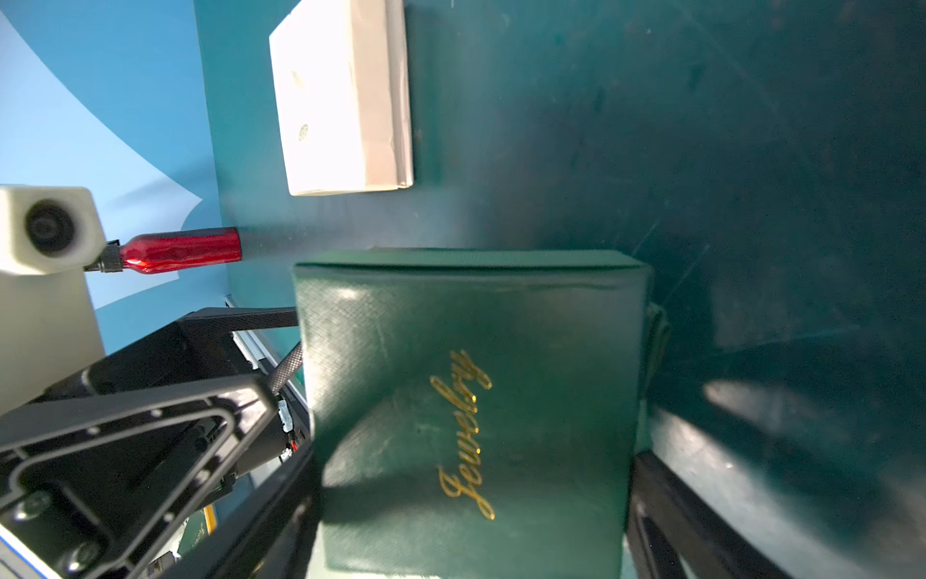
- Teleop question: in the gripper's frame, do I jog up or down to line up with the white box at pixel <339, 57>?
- Shift up.
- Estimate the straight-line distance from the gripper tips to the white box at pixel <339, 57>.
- Distance is 165 mm.
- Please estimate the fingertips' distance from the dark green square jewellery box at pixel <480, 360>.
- That's about 40 mm.
